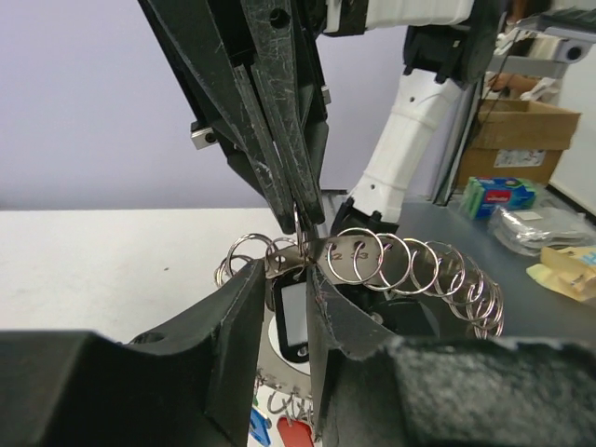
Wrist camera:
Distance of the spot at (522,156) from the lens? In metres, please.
Approx. 0.891 metres

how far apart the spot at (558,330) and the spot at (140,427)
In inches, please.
Approx. 26.0 inches

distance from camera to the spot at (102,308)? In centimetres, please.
Approx. 53.7 centimetres

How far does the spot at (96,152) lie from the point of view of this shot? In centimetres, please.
Approx. 74.1 centimetres

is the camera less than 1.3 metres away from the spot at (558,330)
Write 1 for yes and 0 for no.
1

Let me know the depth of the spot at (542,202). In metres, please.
Approx. 0.756 metres

